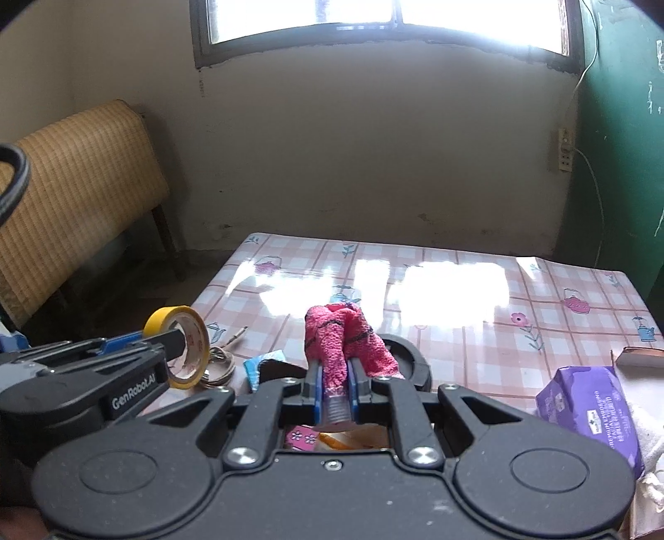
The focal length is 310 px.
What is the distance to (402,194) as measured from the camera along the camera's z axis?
3.452 ft

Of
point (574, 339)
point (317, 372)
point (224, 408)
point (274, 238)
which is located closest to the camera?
point (224, 408)

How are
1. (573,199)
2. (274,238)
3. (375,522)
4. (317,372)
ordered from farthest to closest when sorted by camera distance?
(573,199) > (274,238) > (317,372) > (375,522)

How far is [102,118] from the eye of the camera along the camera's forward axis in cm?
66.2

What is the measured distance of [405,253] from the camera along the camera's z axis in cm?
56.1

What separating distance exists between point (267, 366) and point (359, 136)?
90.3cm

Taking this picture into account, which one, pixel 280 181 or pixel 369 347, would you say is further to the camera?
pixel 280 181

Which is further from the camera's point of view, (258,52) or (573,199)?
(573,199)

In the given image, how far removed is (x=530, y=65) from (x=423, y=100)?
436mm

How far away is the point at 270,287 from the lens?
511 millimetres

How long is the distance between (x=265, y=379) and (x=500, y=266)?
459 mm

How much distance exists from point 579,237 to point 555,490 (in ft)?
4.023

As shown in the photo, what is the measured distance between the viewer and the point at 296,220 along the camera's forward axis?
116.8 centimetres

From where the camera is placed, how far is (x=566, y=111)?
0.721m

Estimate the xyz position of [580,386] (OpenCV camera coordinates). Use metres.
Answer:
(0.250, 0.094, 0.230)

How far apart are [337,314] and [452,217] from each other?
107.7cm

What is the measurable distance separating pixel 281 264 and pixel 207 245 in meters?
0.869

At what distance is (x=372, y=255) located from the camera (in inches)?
22.15

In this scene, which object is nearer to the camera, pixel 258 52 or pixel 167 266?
pixel 258 52

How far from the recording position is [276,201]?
1.126 meters

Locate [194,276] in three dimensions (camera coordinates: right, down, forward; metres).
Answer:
(-0.622, -0.079, 1.275)

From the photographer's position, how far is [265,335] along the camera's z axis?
0.428 metres

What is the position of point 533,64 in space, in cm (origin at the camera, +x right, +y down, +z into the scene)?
(67.7, -78.0, 65.9)
